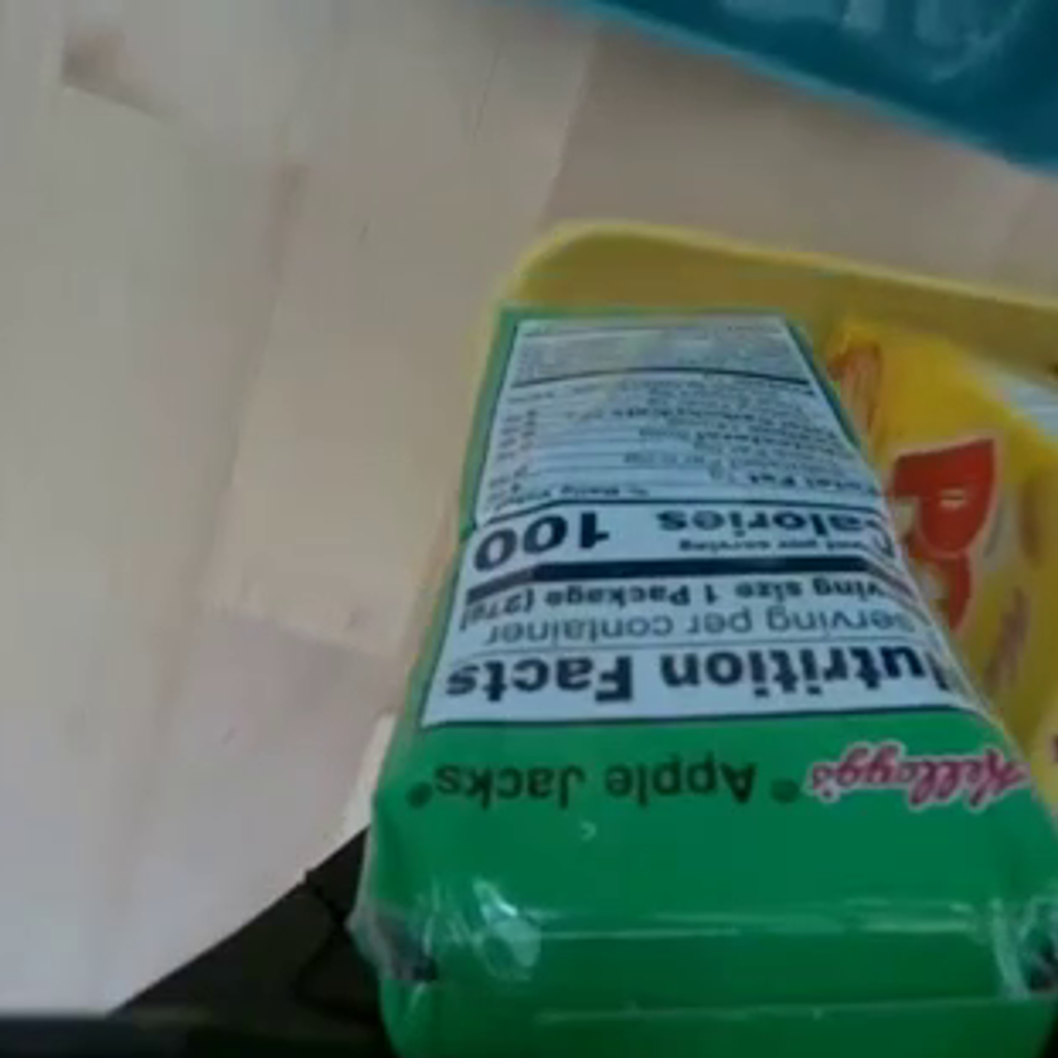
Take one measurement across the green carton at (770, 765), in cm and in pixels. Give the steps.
Actual size ~ 3.8 cm
Edges: (386, 765), (1022, 765)
Size in the image = 1022 - 386 = 636 px
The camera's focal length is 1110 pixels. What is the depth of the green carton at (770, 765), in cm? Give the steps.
Distance = focal length * actual size / size in the image = 1110 * 3.8 / 636 = 6.6 cm
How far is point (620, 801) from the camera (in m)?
0.062
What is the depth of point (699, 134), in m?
0.218
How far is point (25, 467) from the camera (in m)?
0.238
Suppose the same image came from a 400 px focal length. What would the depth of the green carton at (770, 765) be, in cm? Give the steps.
Distance = focal length * actual size / size in the image = 400 * 3.8 / 636 = 2.4 cm
